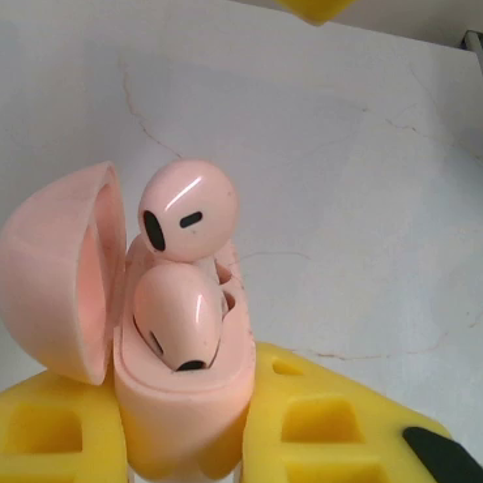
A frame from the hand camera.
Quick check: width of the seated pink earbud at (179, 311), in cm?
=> 1.2 cm
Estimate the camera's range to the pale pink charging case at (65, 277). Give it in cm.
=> 6.5 cm
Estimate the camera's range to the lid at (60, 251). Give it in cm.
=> 6.9 cm
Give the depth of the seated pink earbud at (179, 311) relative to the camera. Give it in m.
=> 0.069 m
